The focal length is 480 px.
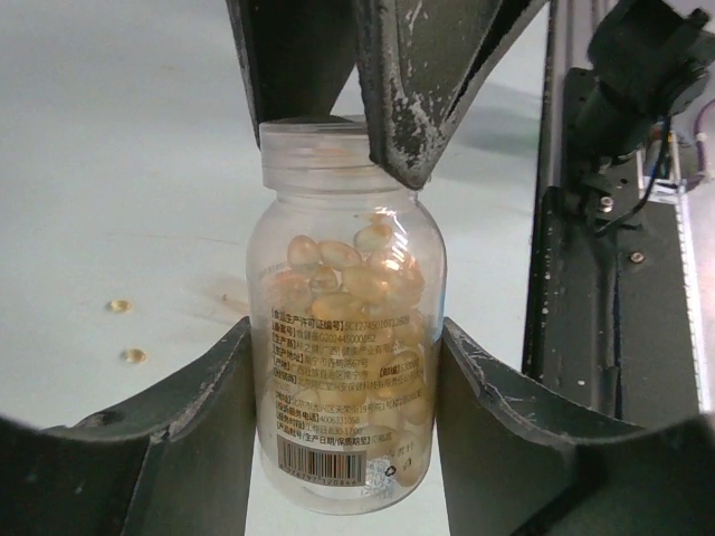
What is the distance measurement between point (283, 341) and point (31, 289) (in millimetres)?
364

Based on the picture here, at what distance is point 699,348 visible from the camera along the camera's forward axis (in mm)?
376

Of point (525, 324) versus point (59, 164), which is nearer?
point (525, 324)

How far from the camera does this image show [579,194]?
0.438 meters

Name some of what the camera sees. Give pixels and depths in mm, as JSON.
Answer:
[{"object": "black base rail", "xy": [608, 279], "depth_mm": 402}]

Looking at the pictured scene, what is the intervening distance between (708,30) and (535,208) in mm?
178

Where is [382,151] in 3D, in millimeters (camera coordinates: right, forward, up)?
(5, 91, 22)

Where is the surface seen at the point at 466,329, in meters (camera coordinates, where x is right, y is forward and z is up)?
(0.086, 0.381, -0.049)

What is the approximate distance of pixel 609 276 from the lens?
40.3cm

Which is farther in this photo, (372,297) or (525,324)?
(525,324)

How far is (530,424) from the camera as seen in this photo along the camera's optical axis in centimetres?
6.8

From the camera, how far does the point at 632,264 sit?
40.9 centimetres

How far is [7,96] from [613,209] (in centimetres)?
59.8

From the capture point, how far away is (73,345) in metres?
0.358

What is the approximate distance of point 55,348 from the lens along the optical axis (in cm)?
35.7

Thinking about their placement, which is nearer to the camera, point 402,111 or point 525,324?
point 402,111

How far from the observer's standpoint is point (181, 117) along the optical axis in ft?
1.556

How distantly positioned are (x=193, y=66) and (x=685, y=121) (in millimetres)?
523
